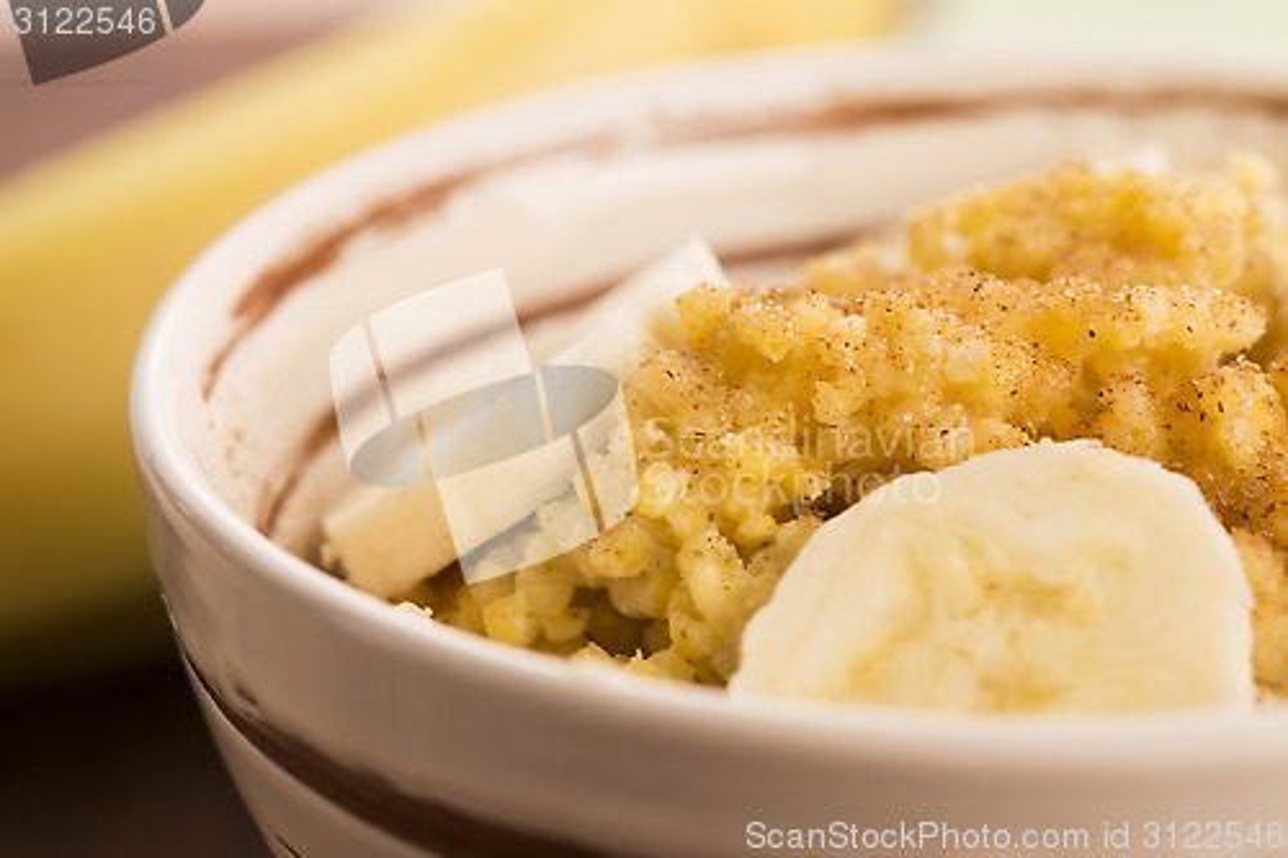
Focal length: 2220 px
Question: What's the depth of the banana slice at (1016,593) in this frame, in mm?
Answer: Roughly 146 millimetres from the viewpoint.

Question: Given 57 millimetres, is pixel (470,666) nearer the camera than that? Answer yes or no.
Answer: no

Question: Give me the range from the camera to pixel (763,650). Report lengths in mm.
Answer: About 144 millimetres from the camera.

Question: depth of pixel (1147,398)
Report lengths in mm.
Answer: Its depth is about 160 millimetres.

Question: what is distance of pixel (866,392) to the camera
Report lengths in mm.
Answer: Somewhere near 160 millimetres.

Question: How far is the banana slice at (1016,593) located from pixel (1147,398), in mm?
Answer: roughly 23 millimetres

